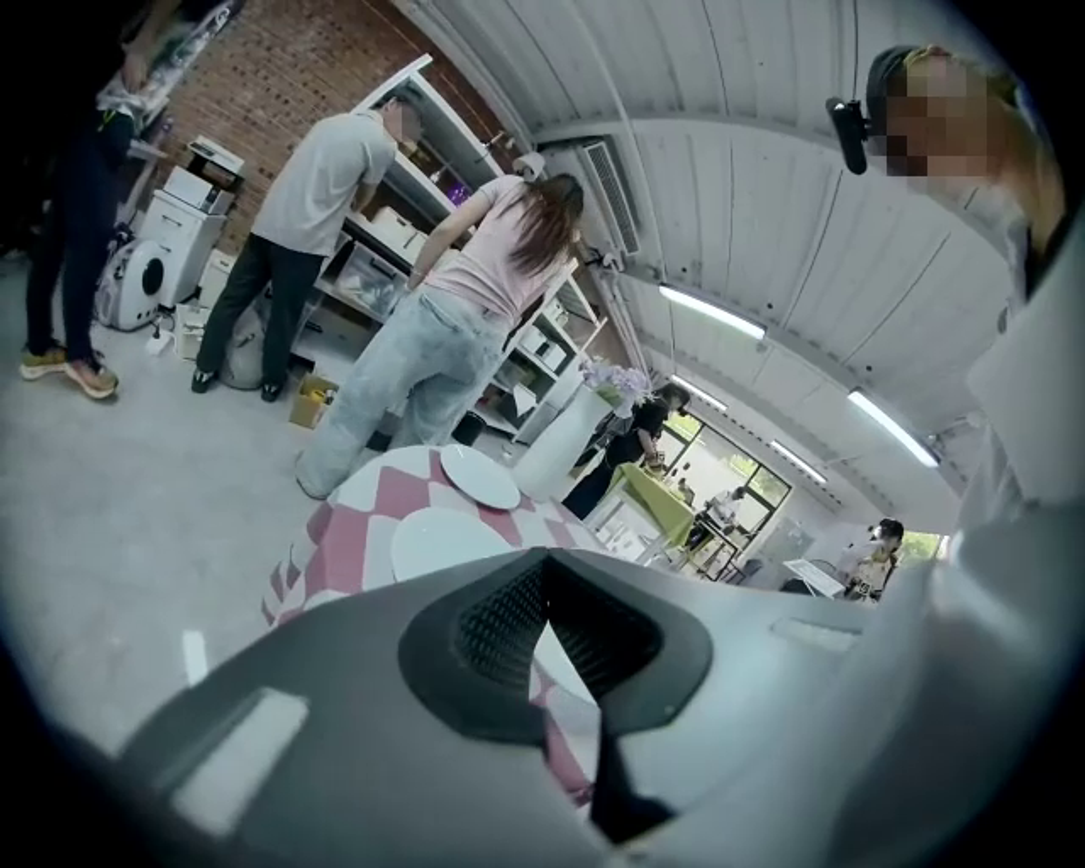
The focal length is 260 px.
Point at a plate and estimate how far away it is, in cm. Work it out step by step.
Position in the image: (472, 472)
Edge pixels: (441, 452), (518, 502)
Size in pixels = √((518 − 441)² + (502 − 452)²) = 92 px
Actual size ≈ 14.8 cm
Depth = focal length × actual size ÷ size in pixels = 260 × 14.8 ÷ 92 = 41.8 cm
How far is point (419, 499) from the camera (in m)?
0.274
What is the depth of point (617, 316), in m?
3.841
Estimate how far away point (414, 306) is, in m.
0.667
